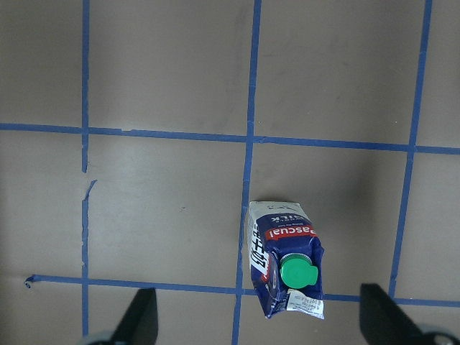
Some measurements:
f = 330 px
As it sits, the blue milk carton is 20.1 centimetres tall.
